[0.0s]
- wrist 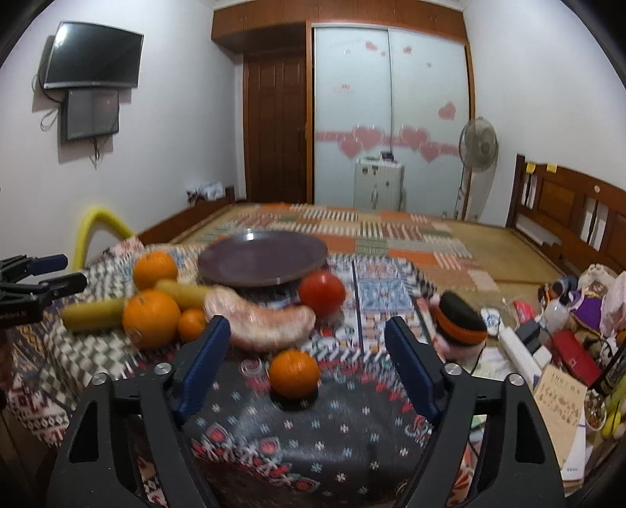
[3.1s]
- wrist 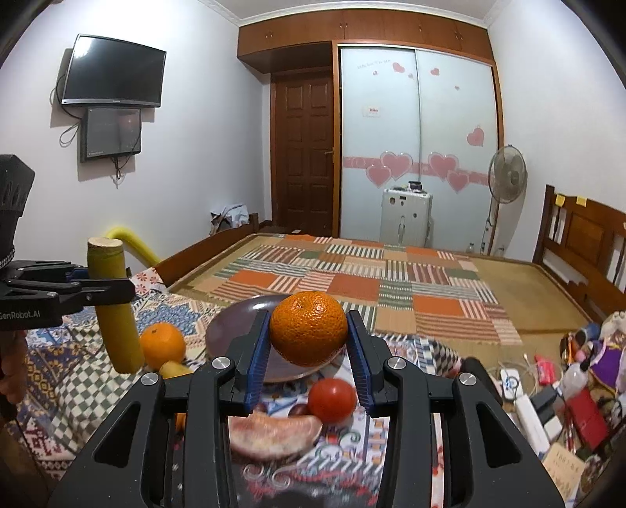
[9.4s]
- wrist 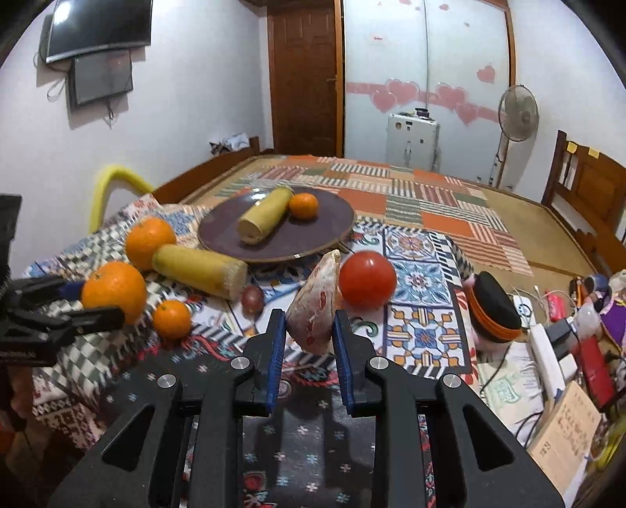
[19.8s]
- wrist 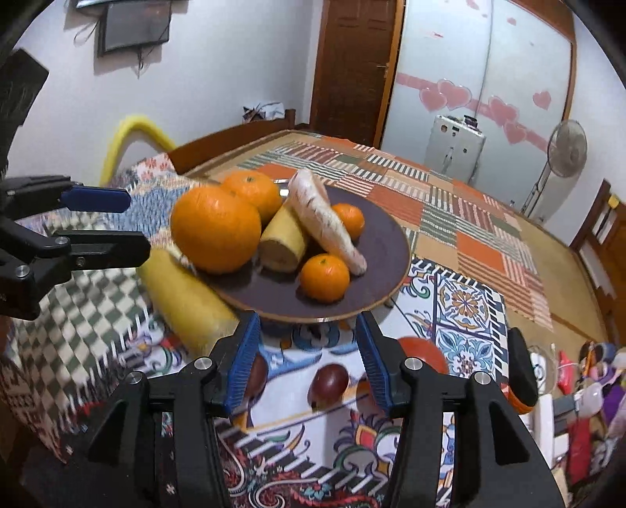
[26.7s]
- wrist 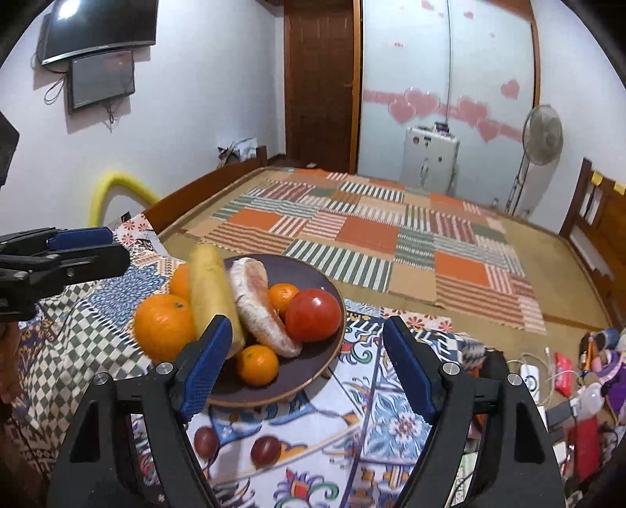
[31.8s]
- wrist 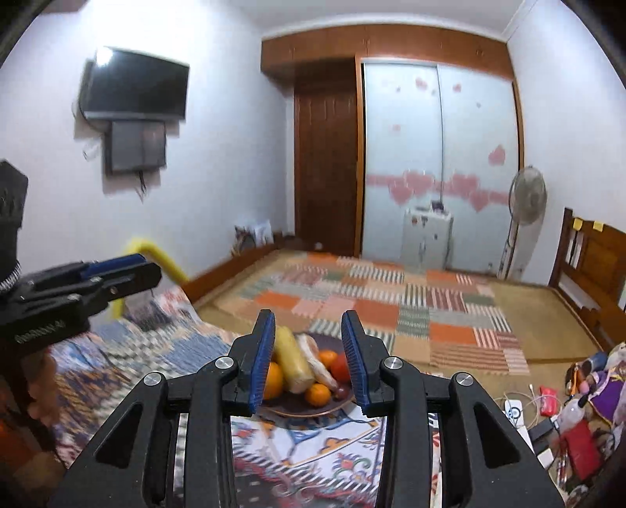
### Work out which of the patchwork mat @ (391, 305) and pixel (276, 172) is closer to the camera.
the patchwork mat @ (391, 305)

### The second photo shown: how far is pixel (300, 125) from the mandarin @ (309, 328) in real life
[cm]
roughly 289.7 centimeters

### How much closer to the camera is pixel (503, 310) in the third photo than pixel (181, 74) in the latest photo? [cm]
79.5 centimeters

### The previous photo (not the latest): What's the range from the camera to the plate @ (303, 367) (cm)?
roughly 18.7 centimeters

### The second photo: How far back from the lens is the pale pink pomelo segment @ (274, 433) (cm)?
roughly 17.1 centimeters

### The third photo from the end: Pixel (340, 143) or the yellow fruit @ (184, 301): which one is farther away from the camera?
pixel (340, 143)

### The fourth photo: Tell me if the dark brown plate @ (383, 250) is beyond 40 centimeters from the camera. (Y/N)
N

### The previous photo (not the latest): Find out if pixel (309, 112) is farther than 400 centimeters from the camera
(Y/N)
N

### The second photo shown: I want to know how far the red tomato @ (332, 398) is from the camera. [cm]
roughly 19.5 centimeters

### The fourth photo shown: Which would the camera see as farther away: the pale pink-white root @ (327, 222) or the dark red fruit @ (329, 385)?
the pale pink-white root

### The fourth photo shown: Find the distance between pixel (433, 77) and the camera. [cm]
roughly 126.0 centimeters

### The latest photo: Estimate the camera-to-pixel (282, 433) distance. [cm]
roughly 25.7 centimeters

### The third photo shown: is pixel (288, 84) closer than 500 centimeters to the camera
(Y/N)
Y

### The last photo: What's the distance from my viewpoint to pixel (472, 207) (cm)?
roughly 170.0 centimeters

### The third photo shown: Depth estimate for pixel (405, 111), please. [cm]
roughly 161.0 centimeters

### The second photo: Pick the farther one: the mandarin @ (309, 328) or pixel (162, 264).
pixel (162, 264)

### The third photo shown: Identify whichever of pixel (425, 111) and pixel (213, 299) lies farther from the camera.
pixel (425, 111)

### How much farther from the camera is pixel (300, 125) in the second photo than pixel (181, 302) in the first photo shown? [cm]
229.8 centimeters

